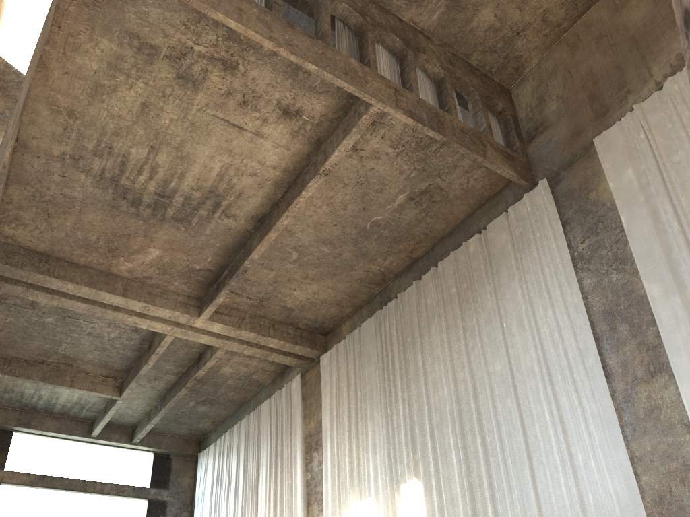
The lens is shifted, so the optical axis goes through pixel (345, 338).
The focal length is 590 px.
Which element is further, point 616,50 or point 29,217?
point 29,217

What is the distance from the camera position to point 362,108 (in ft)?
31.1

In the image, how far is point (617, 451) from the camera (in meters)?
8.07

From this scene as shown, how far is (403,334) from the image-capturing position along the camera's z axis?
12991 mm

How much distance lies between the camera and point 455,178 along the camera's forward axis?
37.3 feet

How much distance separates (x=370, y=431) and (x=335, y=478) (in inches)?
66.6

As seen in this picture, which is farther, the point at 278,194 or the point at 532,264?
the point at 278,194

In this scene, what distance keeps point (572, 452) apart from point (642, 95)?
226 inches

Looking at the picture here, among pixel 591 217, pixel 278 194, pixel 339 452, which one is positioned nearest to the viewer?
pixel 591 217

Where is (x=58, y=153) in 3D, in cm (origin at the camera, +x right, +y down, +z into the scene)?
(-504, -327, 1043)

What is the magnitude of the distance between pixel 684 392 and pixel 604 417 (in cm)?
117

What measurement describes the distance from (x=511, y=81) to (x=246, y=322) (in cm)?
816

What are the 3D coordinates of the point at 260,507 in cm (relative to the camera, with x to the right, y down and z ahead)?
(-239, 477, 1673)

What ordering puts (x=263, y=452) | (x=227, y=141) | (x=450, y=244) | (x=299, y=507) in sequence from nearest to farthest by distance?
(x=227, y=141)
(x=450, y=244)
(x=299, y=507)
(x=263, y=452)

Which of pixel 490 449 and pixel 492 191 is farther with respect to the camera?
pixel 492 191

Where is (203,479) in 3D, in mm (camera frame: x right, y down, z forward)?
(-5022, 5026, 21068)

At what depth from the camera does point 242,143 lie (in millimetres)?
10403

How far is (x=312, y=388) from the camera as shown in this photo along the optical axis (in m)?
16.2

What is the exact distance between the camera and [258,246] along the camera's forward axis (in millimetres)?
12017

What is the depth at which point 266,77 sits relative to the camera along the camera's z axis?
30.5 ft

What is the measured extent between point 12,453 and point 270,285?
39733 mm

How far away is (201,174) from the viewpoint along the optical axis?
11004 mm

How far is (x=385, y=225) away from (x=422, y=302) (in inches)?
71.4
